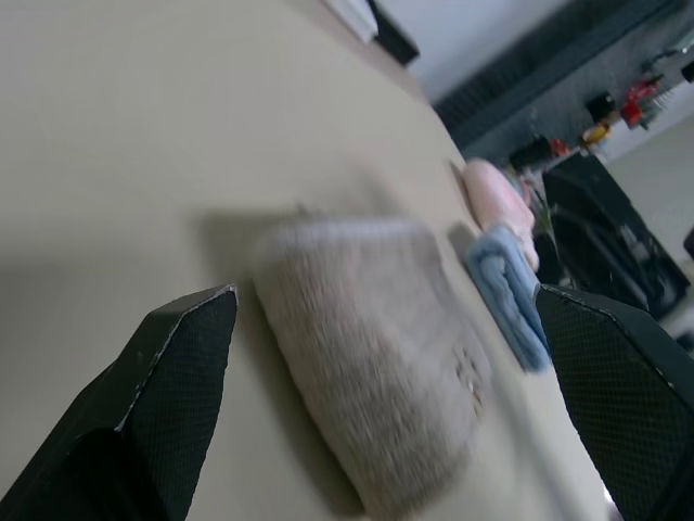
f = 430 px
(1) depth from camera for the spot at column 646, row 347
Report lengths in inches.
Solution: 2.6 in
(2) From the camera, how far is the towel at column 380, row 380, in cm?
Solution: 15.1 cm
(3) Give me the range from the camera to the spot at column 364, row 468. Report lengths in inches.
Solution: 5.7 in
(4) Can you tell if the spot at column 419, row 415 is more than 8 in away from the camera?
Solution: No
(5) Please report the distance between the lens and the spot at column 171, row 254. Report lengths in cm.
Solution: 14.2 cm
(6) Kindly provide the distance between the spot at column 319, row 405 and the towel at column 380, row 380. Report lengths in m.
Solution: 0.023 m
